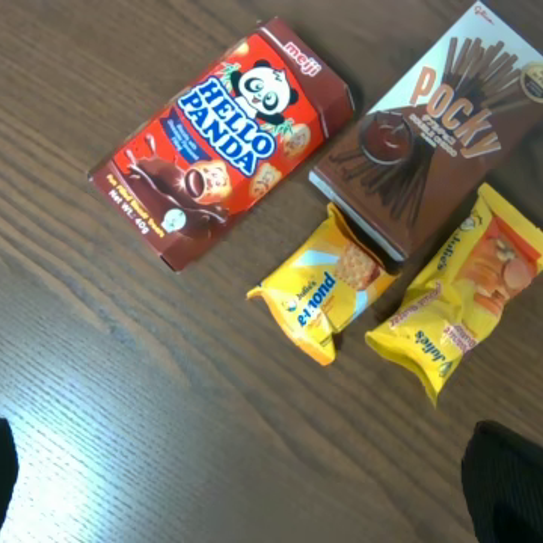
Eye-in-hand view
* **the Hello Panda box located at <248, 121> major axis length:** 139 millimetres.
* **lens-to-Hello Panda box located at <248, 121> distance:** 269 millimetres.
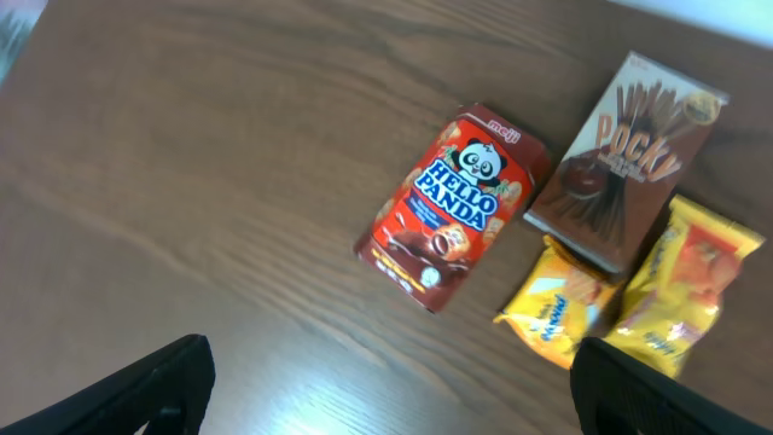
* **the Pocky box located at <645, 131> major axis length:** 150 millimetres.
* **lens-to-yellow packet located at <672, 297> distance:** 259 millimetres.
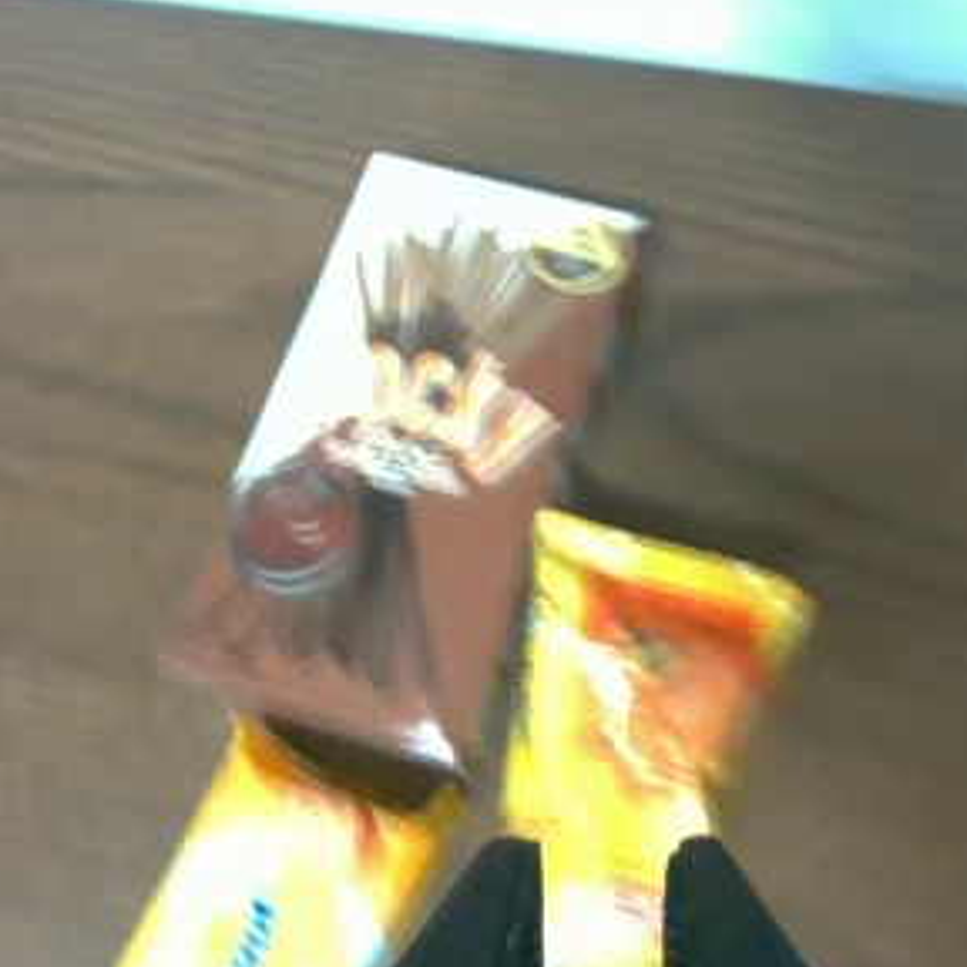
* **lens-to-yellow packet located at <666, 626> distance:** 255 millimetres.
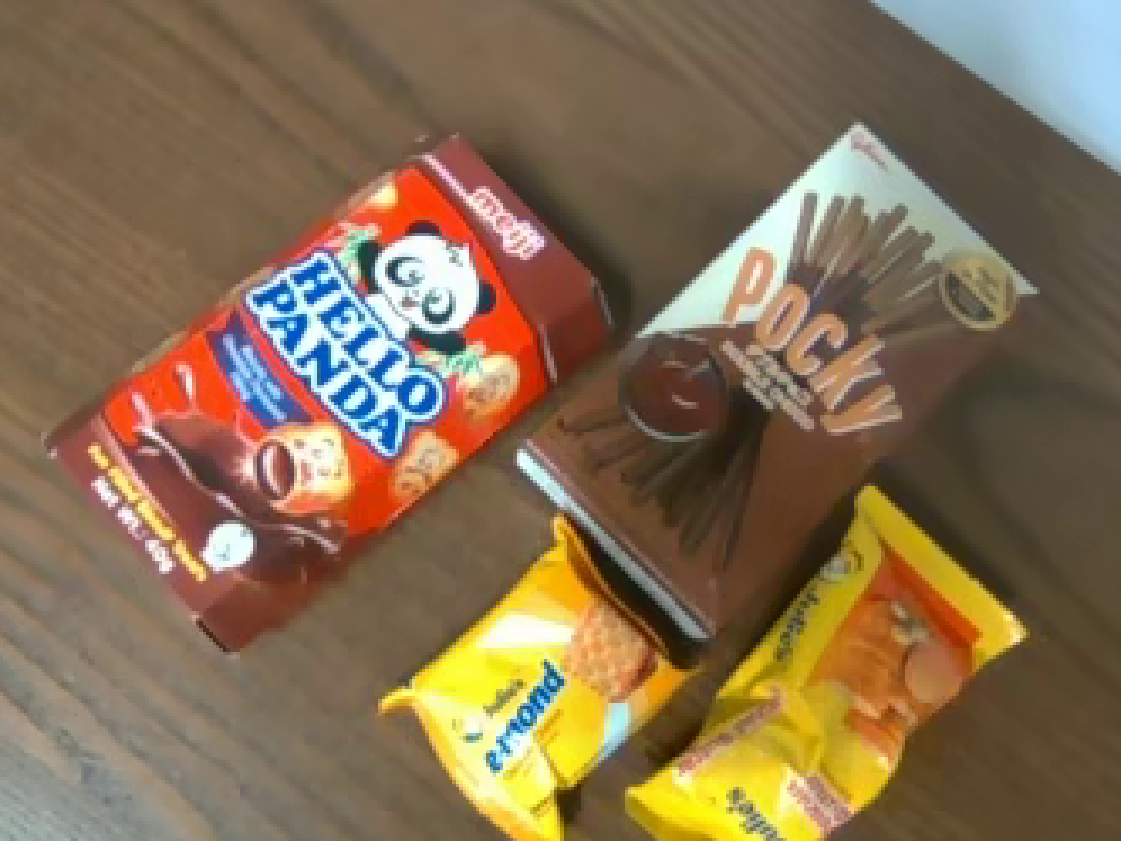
* **lens-to-yellow packet located at <896, 626> distance:** 306 millimetres.
